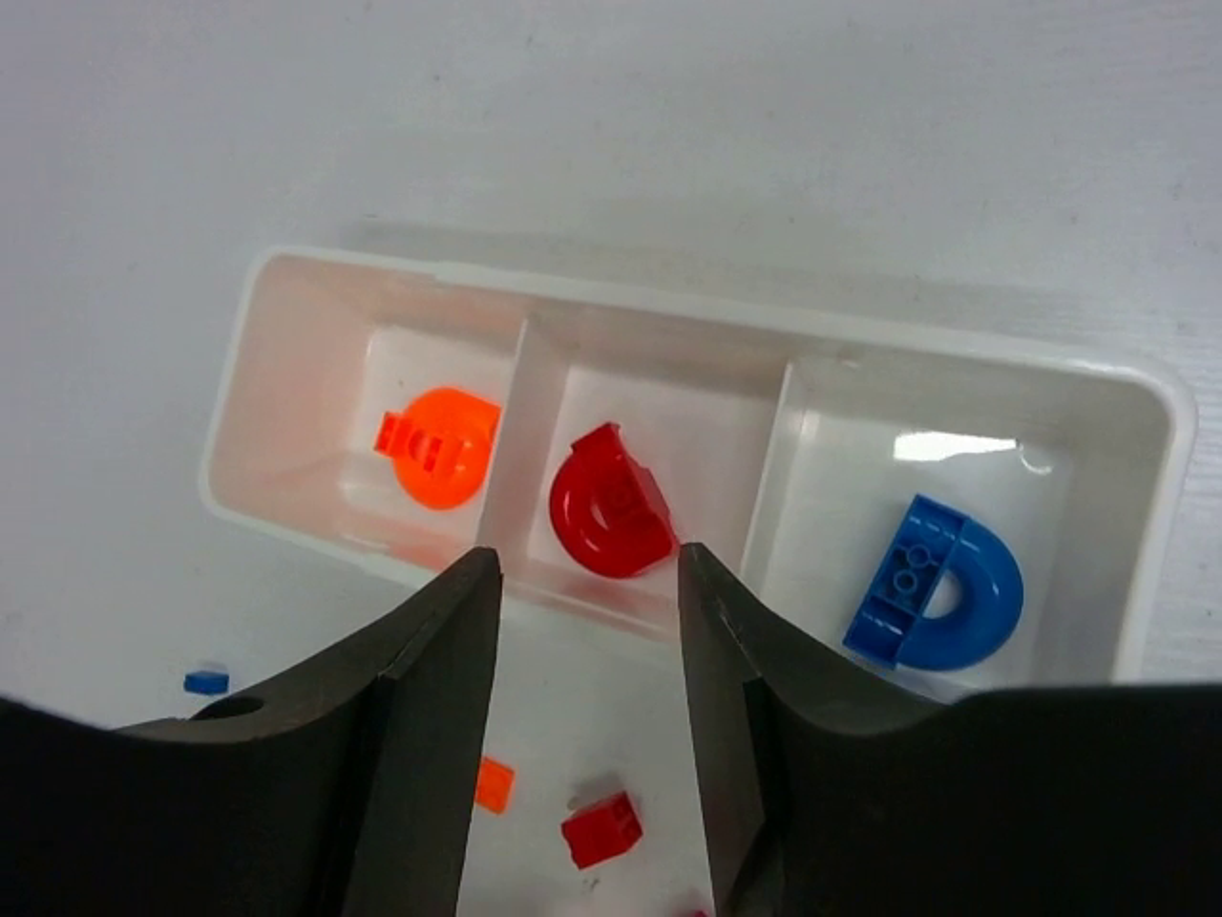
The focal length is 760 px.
Prompt: Which way should I push the blue lego at <940, 539> to get it farther from the small orange lego at <440, 444>: right or left, from the camera's view? Format: JSON
Response: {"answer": "right"}

Prompt: If this photo were flipped top-to-bottom, which side of the small orange lego at <440, 444> would the blue lego at <940, 539> be on: right or left? Format: JSON
Response: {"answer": "right"}

